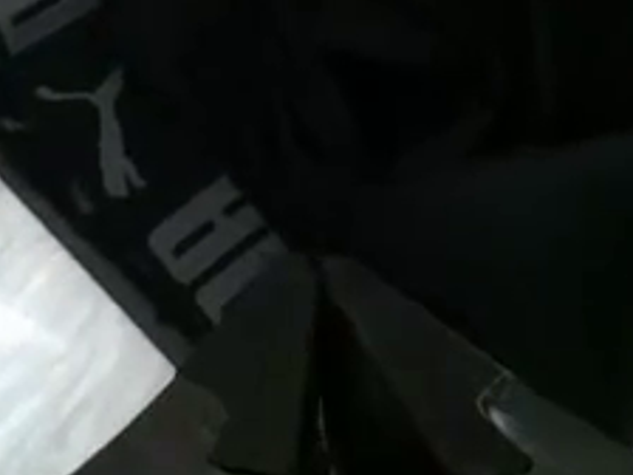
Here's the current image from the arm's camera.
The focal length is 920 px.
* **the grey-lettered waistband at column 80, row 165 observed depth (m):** 0.20
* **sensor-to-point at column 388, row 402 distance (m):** 0.08
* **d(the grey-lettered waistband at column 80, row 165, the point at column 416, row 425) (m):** 0.15
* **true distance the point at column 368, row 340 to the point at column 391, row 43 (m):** 0.16
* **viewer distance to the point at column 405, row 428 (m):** 0.07
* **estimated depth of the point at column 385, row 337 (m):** 0.08
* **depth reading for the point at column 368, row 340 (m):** 0.08
